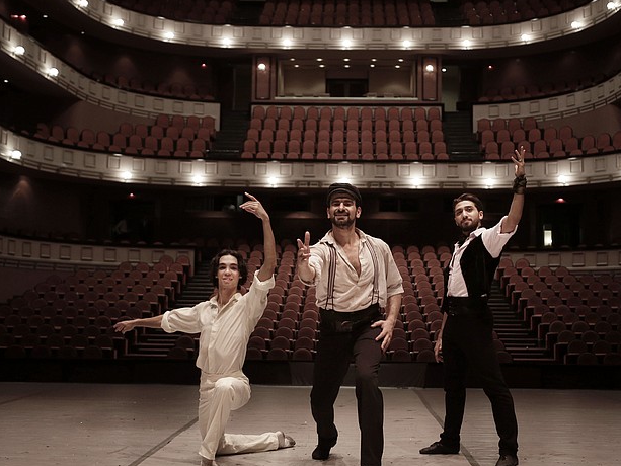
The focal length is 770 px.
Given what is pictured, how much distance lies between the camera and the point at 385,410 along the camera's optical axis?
25.8 ft

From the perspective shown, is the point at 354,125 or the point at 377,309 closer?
the point at 377,309

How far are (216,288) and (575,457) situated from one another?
248 cm

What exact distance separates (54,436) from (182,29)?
19.1 metres

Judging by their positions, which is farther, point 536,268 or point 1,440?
point 536,268

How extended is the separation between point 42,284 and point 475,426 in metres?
12.0

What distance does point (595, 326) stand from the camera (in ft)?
41.1

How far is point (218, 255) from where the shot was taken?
14.8ft

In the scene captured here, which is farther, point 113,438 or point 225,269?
point 113,438

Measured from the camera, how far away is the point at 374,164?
2004cm

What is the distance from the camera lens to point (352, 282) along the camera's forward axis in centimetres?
428

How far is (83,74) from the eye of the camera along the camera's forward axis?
2092 cm

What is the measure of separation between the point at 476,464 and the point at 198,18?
22155 millimetres

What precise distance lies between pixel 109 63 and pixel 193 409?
703 inches

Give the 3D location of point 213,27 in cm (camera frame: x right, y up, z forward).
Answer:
(-295, 622, 2333)

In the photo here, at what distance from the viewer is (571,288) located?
15.4 m

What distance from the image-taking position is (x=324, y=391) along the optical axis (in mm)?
4397

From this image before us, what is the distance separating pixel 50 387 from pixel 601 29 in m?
17.3

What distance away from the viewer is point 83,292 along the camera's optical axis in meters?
15.6

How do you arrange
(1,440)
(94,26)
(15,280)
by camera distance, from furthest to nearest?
(94,26) > (15,280) > (1,440)

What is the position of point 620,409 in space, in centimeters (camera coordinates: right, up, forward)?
(325, -185, 793)

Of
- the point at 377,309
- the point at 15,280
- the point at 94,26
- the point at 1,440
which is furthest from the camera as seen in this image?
the point at 94,26

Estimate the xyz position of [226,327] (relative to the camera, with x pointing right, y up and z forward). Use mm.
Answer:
(-479, -540, 4398)
